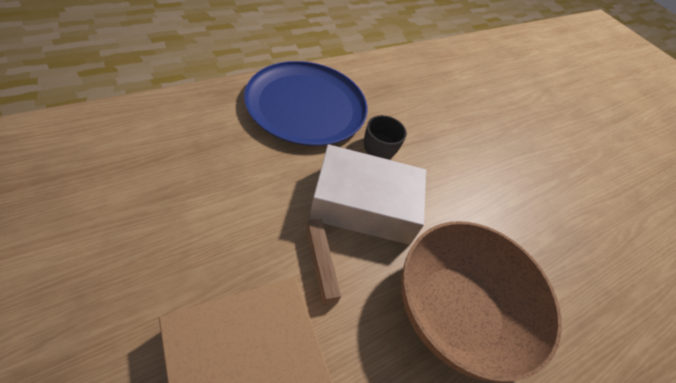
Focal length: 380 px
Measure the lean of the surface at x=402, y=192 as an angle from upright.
90 deg
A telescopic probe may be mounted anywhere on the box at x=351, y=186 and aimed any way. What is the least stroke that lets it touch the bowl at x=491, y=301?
0.7 centimeters
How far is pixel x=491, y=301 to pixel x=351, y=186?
17.6 centimeters
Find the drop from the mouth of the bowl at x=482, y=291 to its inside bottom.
4.1 centimeters
